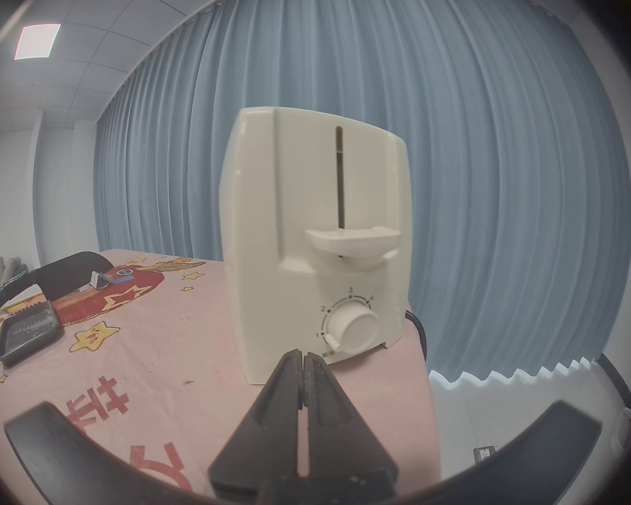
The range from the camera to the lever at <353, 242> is 8 cm.
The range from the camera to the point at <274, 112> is 8 cm.
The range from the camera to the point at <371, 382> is 10 cm.
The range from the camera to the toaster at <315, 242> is 8 cm.
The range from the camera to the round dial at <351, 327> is 10 cm.
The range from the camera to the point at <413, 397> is 9 cm.
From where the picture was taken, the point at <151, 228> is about 125 cm away.
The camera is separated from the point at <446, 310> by 73 cm.
